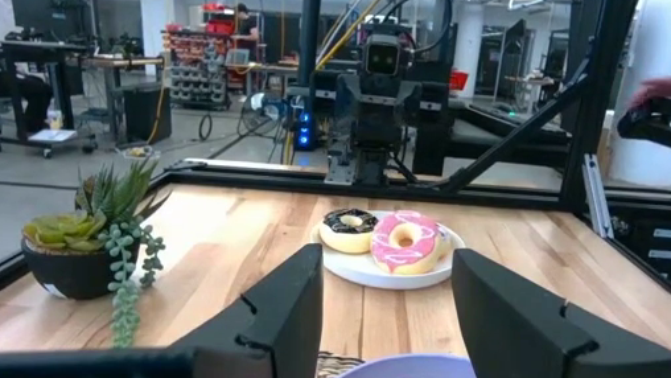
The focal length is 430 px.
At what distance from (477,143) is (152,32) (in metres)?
4.486

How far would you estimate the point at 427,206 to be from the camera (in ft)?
2.502

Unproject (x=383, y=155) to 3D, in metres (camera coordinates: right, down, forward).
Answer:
(0.087, -0.060, 0.760)

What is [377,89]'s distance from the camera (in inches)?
22.78

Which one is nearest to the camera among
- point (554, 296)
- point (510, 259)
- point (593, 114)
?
point (554, 296)

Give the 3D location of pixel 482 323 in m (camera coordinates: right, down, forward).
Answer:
(0.031, 0.028, 0.087)

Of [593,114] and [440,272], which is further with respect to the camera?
[593,114]

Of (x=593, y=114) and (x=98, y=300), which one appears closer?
(x=98, y=300)

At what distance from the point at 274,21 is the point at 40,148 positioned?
98.21 inches

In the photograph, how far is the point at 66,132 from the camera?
3803mm

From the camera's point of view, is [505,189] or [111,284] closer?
[111,284]

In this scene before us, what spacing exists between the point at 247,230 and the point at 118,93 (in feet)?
12.198

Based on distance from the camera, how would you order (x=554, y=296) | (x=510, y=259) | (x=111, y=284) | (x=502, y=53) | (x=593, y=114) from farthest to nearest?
(x=502, y=53)
(x=593, y=114)
(x=510, y=259)
(x=111, y=284)
(x=554, y=296)

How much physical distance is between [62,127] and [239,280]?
4117mm

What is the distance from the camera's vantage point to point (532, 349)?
0.225 ft

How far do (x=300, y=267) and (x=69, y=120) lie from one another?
14.715 feet

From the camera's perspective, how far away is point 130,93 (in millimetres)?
3806

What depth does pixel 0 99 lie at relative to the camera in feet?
12.726

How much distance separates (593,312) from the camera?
446 mm

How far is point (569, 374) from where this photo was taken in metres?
0.060

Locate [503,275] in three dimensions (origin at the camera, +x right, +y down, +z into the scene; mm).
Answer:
(35, 18, 86)

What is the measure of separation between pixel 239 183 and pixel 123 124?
3.505 metres

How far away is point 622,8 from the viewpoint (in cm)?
65.3
